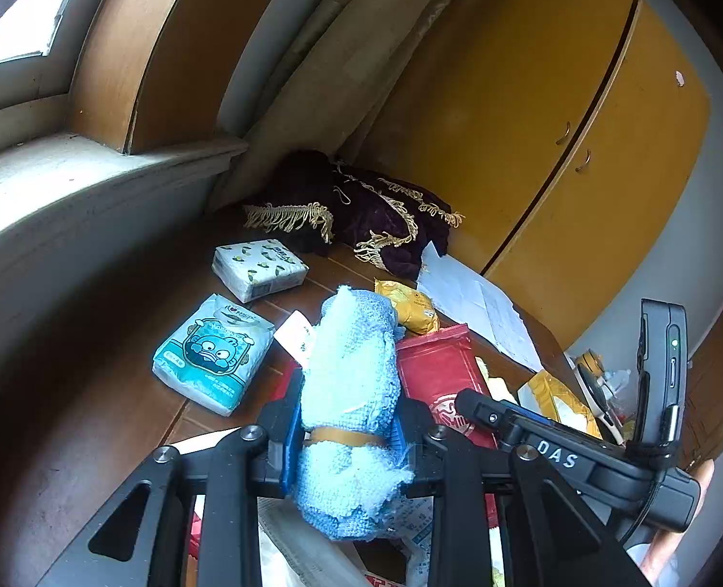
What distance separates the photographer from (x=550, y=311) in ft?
2.29

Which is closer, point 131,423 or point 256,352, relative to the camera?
point 131,423

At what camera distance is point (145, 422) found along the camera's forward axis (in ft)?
0.38

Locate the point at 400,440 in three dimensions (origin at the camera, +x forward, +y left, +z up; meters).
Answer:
(0.082, -0.013, -0.045)

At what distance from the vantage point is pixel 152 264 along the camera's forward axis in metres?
0.20

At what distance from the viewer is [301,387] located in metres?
0.11

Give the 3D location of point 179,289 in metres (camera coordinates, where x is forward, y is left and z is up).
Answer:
(0.200, 0.141, 0.004)

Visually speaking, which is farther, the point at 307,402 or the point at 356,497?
the point at 307,402

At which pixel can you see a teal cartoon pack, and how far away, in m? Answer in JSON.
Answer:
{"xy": [213, 353], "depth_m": 0.157}

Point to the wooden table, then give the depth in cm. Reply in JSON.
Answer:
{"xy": [119, 403], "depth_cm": 11.4}

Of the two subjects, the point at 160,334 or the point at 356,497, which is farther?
the point at 160,334

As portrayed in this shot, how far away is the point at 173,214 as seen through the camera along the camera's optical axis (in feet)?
0.77

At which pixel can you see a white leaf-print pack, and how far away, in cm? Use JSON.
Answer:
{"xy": [258, 269], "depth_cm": 22.9}

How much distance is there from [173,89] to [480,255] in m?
0.67

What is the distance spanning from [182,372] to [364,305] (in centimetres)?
10.7

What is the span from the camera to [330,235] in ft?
1.18

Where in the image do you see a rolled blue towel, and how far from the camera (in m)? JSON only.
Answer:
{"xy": [349, 408], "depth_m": 0.090}

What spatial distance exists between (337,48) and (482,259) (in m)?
0.56

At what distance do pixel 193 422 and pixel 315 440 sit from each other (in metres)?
0.10

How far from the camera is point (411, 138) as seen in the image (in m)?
0.55

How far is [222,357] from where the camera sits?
157mm
